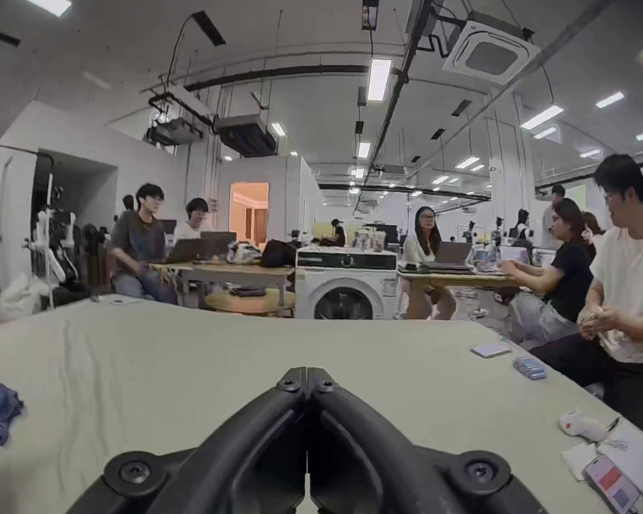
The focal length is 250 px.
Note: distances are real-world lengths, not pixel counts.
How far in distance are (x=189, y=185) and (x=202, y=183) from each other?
0.364 metres

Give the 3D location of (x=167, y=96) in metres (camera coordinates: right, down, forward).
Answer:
(-2.824, -3.057, 3.436)

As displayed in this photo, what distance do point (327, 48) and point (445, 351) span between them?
573.9cm

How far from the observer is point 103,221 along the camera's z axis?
368.9 centimetres

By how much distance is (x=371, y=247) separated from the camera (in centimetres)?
150.6

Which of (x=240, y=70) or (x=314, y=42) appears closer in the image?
(x=314, y=42)

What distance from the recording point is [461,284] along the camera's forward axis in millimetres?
1328

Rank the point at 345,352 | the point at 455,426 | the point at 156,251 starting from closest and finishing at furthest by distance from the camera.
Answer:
the point at 455,426 → the point at 345,352 → the point at 156,251

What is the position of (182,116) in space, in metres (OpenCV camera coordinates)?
(-3.281, -3.412, 4.737)

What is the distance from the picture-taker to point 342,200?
27.445ft

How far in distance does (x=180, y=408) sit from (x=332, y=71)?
4407mm

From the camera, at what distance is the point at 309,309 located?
143.7 centimetres

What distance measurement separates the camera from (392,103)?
4193 mm

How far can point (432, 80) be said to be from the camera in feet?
16.351

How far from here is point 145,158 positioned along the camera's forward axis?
4355 millimetres

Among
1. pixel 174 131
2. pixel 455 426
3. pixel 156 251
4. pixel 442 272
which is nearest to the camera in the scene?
pixel 455 426

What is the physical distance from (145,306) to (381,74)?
3974mm

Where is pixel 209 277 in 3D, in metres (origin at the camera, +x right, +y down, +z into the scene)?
(-0.730, 0.133, 1.512)

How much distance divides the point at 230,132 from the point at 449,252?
5131mm

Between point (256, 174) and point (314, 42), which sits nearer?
point (314, 42)

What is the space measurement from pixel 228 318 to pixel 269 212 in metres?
5.570

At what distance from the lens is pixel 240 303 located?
177.0 cm

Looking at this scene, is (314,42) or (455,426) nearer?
(455,426)
